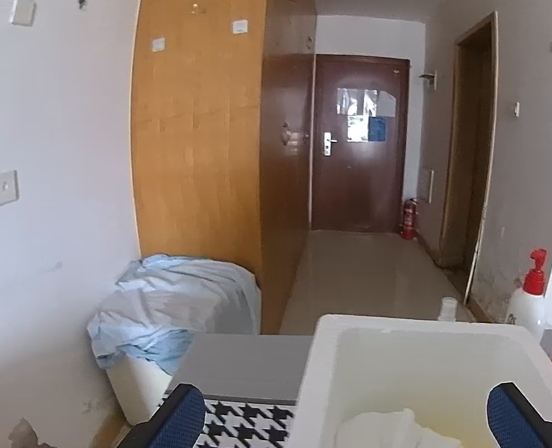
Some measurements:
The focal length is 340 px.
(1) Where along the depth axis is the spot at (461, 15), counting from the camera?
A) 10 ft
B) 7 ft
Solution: B
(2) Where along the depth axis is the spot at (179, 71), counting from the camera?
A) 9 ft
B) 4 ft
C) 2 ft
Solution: B
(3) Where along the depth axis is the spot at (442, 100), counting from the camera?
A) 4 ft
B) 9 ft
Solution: B
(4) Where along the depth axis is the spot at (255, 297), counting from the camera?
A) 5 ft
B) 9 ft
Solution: A
